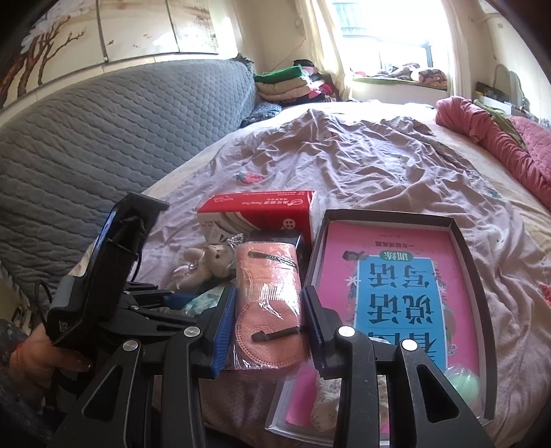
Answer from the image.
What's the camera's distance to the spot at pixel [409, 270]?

23.6 centimeters.

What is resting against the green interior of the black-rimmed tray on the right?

The tray's interior is pink, not green; a blue rectangular item rests there.

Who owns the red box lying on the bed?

The photo cannot show its owner.

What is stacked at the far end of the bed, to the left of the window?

A pile of folded fabrics.

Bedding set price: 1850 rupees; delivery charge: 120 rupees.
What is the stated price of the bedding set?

The stated price of the bedding set is 1850 rupees.

